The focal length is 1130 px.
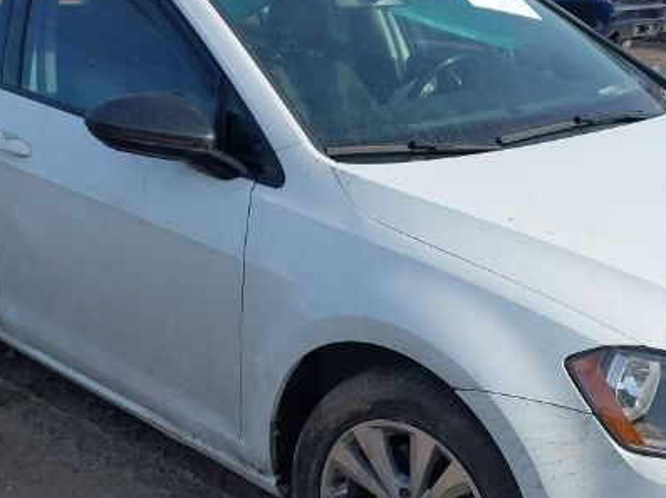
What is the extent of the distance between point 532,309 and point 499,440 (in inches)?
11.4

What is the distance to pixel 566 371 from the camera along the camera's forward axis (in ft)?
7.57

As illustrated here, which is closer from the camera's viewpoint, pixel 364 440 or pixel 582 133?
pixel 364 440

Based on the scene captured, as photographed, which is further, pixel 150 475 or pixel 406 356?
pixel 150 475

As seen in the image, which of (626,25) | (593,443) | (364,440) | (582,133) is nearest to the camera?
(593,443)

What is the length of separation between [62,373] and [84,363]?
17 cm

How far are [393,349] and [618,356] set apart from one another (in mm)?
534

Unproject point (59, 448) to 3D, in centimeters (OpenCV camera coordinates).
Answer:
(-91, 67, 390)

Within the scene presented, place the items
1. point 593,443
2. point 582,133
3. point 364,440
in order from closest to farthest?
point 593,443 < point 364,440 < point 582,133

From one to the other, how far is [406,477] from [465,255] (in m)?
0.58

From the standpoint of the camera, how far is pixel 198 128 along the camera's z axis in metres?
2.91

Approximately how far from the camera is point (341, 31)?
337cm

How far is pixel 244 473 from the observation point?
3.14 m

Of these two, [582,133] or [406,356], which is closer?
[406,356]

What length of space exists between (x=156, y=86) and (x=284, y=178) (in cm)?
62

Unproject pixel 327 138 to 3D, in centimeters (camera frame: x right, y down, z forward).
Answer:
(-1, -29, 294)

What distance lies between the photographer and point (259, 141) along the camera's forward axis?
2962 mm

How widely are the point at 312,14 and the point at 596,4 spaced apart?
9.40m

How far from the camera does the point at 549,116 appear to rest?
3355mm

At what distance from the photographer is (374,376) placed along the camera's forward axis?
2.67 meters

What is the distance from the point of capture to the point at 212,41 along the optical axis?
3.13m

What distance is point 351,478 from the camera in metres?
2.83

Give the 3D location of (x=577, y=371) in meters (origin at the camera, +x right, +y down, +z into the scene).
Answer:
(0.51, 0.25, 2.30)
